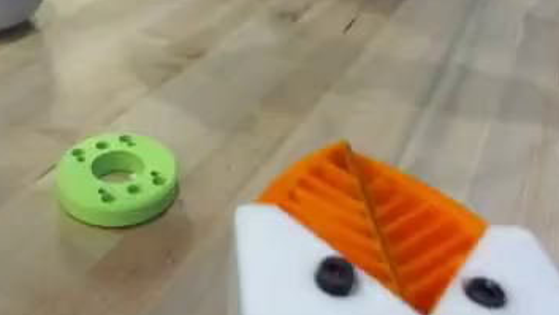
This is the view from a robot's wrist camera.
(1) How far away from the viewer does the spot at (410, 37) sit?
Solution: 26.8 in, roughly.
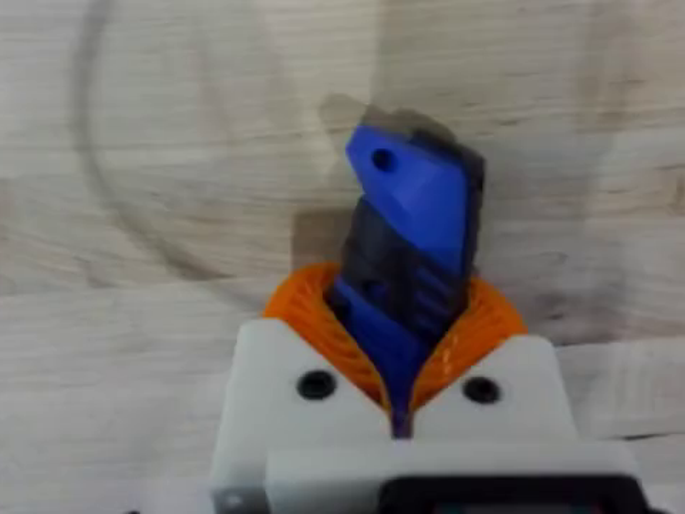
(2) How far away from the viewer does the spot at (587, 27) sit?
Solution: 6.4 in, roughly.
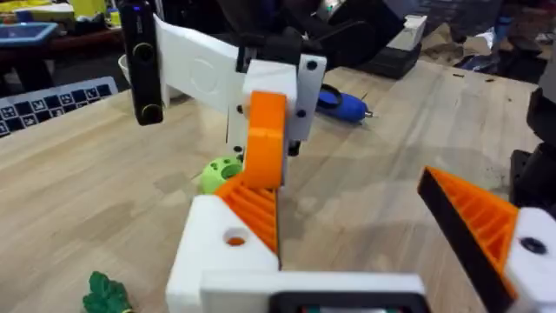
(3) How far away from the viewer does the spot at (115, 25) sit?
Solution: 57.0 in, roughly.
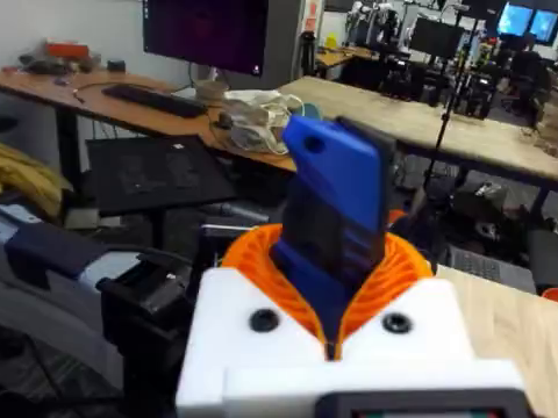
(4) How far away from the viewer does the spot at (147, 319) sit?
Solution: 13.6 in, roughly.
